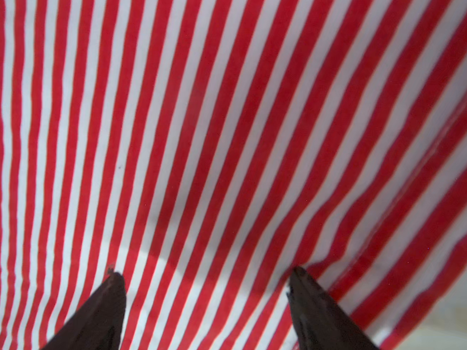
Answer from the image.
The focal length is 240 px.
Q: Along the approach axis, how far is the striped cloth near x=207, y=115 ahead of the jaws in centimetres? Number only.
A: 2.6
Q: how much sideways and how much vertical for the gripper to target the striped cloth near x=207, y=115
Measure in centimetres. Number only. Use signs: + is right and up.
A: (-0.1, +5.8)
